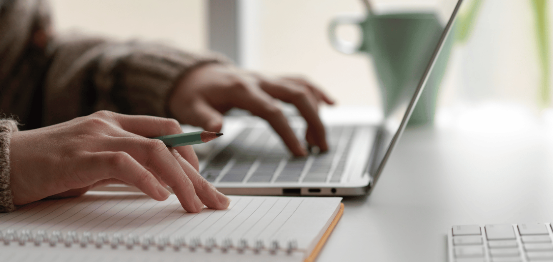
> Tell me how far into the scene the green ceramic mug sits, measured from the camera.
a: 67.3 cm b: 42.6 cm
a
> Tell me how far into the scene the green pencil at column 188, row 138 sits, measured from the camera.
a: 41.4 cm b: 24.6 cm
a
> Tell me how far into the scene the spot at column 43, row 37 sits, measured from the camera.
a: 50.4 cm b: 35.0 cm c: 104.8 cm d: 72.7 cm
d
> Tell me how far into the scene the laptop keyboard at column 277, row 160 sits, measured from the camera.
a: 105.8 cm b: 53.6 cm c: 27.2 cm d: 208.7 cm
b
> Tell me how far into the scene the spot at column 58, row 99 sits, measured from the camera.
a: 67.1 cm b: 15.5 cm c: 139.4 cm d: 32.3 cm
a
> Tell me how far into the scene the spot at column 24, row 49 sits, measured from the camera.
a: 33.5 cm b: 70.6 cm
b
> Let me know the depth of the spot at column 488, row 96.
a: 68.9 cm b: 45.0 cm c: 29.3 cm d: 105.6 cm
a
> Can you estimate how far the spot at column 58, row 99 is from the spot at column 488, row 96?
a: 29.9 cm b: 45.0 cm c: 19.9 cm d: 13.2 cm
b
